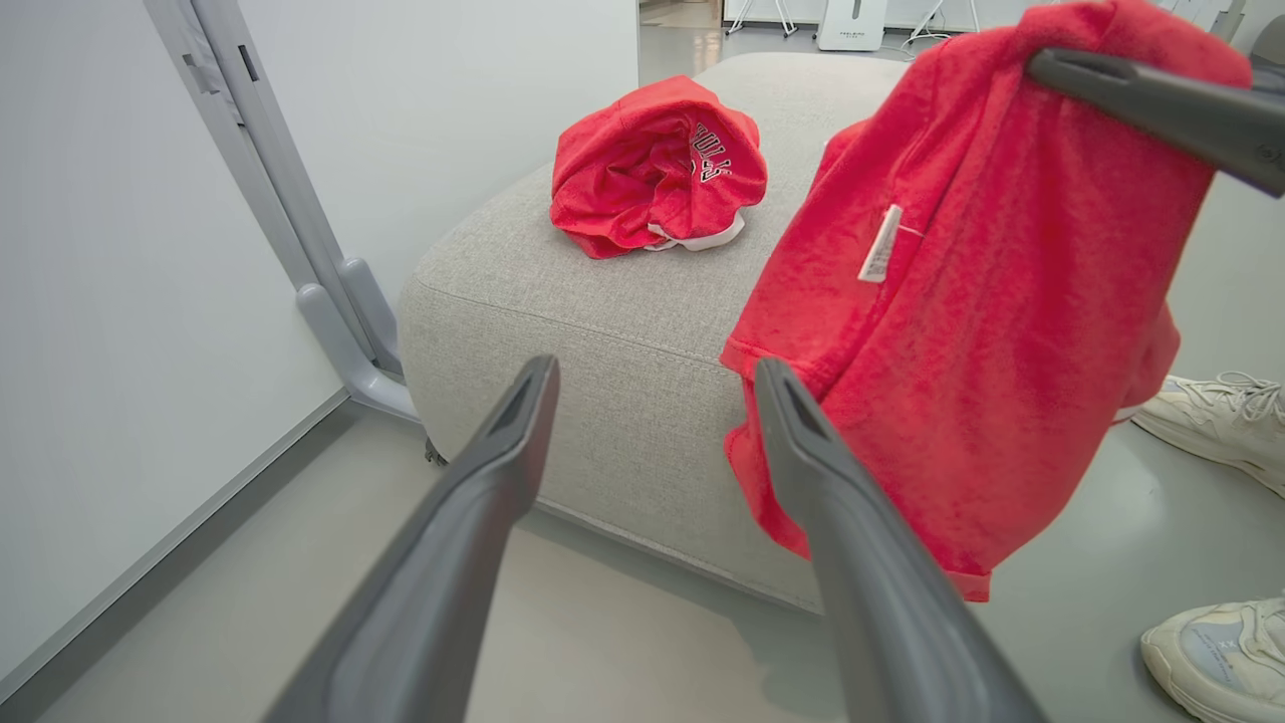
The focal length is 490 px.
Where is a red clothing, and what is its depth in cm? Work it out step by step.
Location: (975, 359)
Opposite edges: (810, 195), (1163, 374)
Apparent size = sqrt((1163 - 810)^2 + (374 - 195)^2) = 396 px
Actual size ≈ 15.3 cm
Distance from the camera = focal length * actual size / apparent size = 490 * 15.3 / 396 = 18.9 cm
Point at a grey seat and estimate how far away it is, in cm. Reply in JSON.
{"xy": [510, 299], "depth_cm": 40.8}
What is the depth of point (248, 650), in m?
0.498
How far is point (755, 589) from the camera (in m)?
0.438
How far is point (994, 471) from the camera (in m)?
0.195
